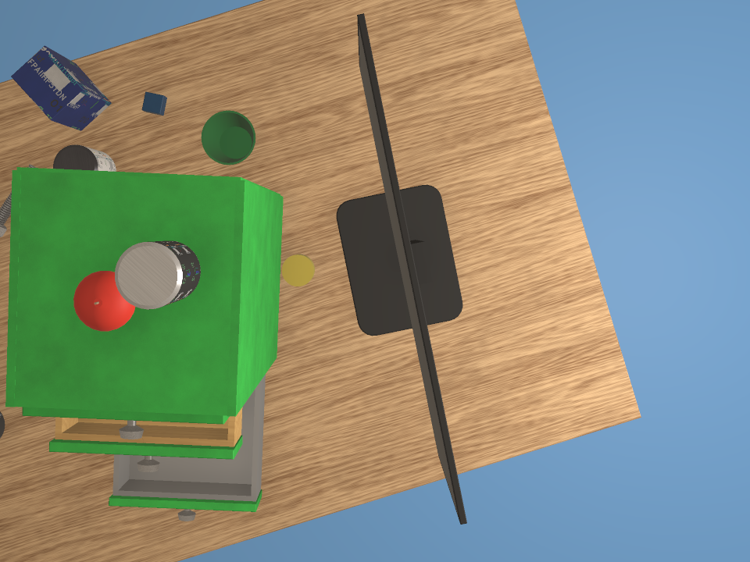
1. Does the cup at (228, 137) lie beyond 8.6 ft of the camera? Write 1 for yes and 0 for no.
0
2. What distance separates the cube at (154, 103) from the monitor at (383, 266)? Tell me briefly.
Around 1.4 ft.
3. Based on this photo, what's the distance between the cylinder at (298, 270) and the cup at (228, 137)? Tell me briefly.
I'd say 0.8 ft.
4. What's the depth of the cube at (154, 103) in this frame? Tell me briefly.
Maybe 5.4 ft.
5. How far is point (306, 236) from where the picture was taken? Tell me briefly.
I'd say 5.5 ft.
